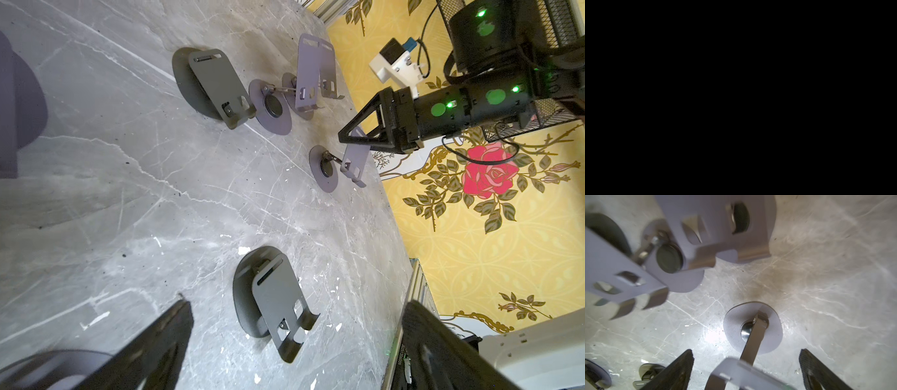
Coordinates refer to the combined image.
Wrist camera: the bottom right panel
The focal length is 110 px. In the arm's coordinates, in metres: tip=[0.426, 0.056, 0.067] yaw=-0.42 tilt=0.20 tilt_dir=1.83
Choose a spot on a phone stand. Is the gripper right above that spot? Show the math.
Phone stand: pixel (754, 329)
Going straight down, the gripper lands at: (748, 331)
Gap right in the image ≈ 0.006 m
Gap up in the image ≈ 0.001 m
Image right, in the arm's axes = (cos(yaw), sin(yaw)) = (cos(-0.42), sin(-0.42)) = (0.913, -0.408)
Image up, in the arm's axes = (-sin(yaw), cos(yaw)) = (0.408, 0.913)
Move = gap right · image right + gap up · image up = 0.006 · (0.913, -0.408) + 0.001 · (0.408, 0.913) = (0.006, -0.002) m
Target = tip + move = (0.426, 0.056) + (0.006, -0.002) = (0.432, 0.054) m
Length of the move = √(0.006² + (-0.002)²) = 0.006 m
Lined up (within 0.02 m)? 0.006 < 0.02, so yes
